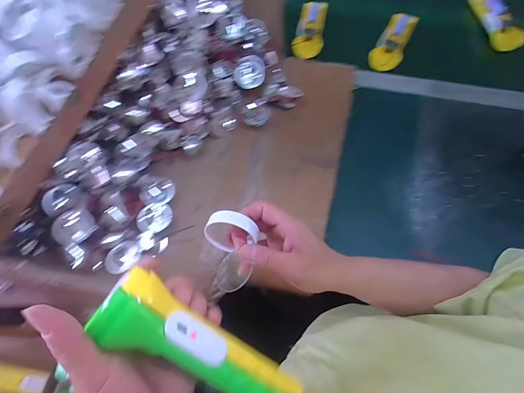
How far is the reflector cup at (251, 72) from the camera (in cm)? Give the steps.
Opposite edges: (249, 54), (249, 89)
Physical size ≈ 6.4 cm
Size in pixels = 89 - 54 = 35 px
Focal length ≈ 280 px
Depth = focal length × physical size / size in pixels = 280 × 6.4 / 35 = 51.2 cm
